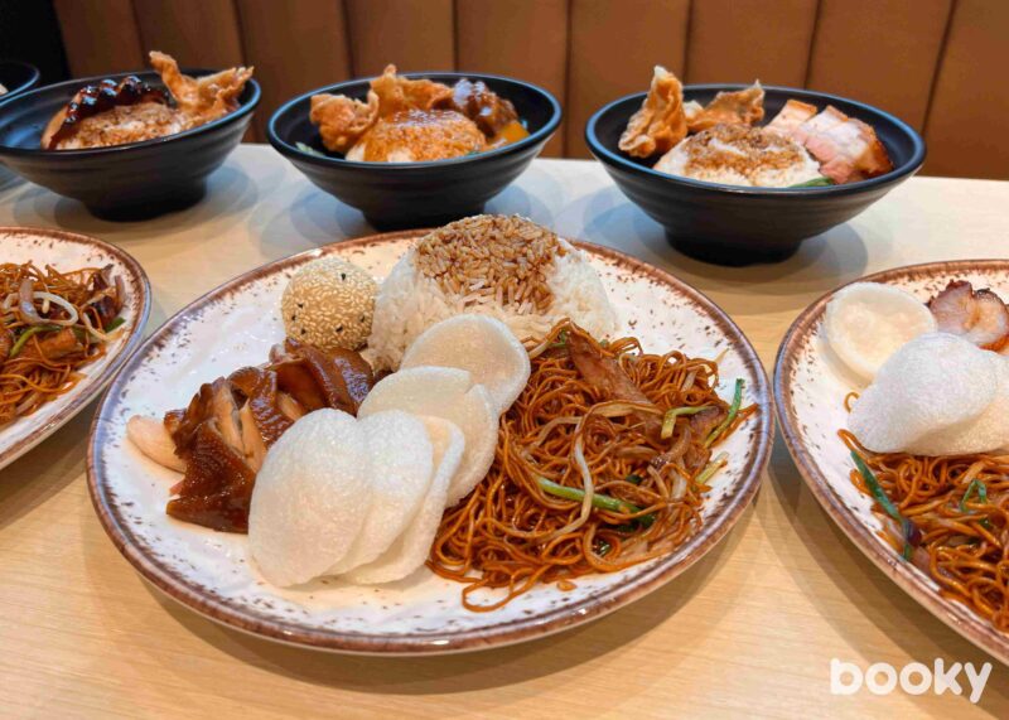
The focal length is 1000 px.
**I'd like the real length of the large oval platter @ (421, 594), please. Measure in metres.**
0.267 m

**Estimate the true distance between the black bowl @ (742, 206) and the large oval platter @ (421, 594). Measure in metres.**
0.286 m

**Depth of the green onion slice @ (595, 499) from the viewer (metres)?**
0.405 m

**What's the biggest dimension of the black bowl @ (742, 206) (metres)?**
0.171 m

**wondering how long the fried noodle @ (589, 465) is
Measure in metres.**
0.140 m

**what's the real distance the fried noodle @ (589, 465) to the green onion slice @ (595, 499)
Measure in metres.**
0.022 m

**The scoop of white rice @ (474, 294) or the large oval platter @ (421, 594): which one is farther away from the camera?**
the scoop of white rice

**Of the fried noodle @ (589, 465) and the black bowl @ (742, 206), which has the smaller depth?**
the fried noodle

